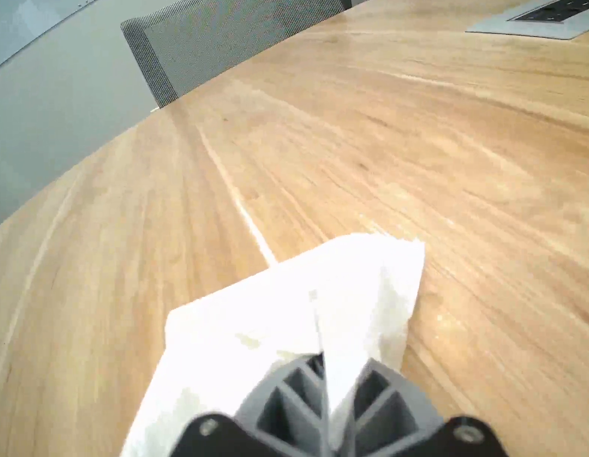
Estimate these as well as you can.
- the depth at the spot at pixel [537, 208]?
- Approximately 12.9 centimeters
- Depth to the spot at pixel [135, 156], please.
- Approximately 47.8 centimeters
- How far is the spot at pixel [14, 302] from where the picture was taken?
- Approximately 29.9 centimeters
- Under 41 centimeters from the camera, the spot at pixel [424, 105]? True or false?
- True
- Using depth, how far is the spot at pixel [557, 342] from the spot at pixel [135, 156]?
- Approximately 49.5 centimeters
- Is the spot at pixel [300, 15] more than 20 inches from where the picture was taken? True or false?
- True
